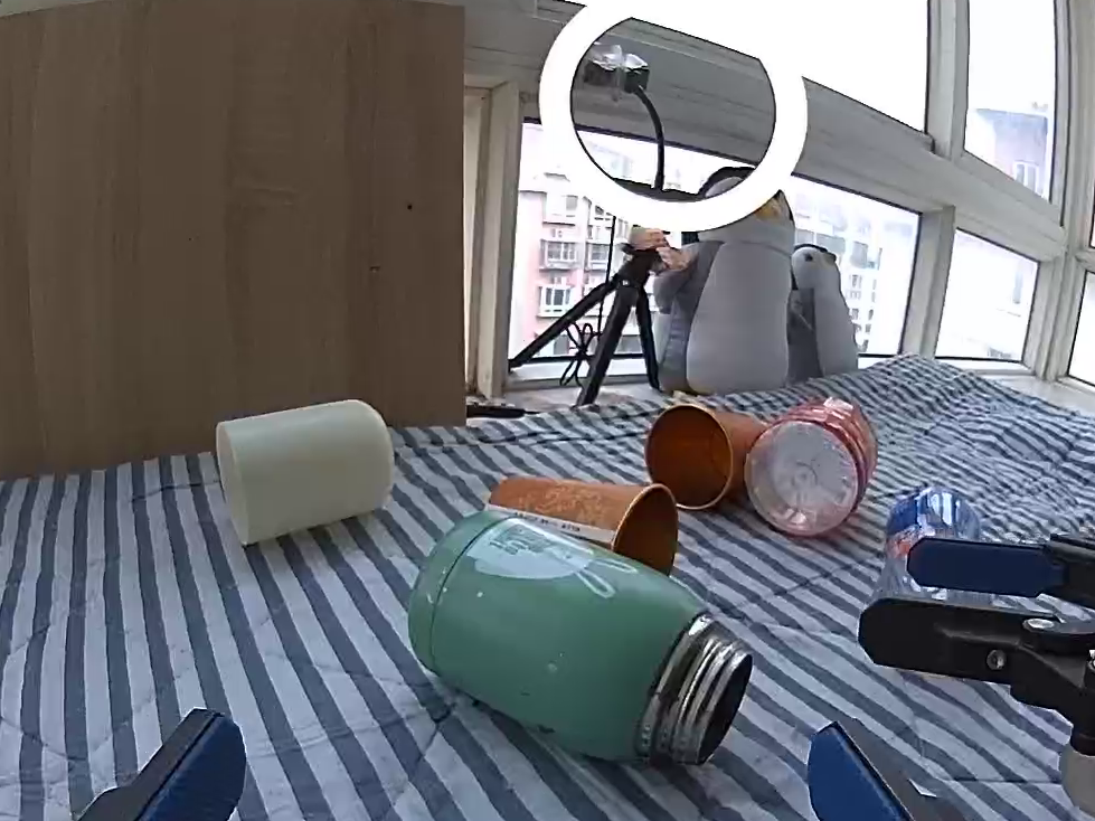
**how long is the green flask-style cup**
13.1 cm

**How about the green flask-style cup, does it exceed 20 cm across?**
no

